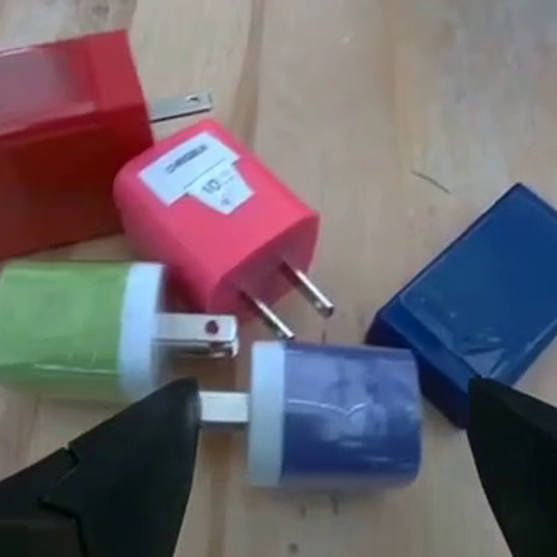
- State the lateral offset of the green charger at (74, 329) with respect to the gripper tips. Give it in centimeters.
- Left by 5.1 centimeters
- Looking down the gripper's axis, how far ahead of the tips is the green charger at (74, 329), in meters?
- 0.006 meters
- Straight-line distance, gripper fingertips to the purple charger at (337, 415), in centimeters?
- 0.4 centimeters
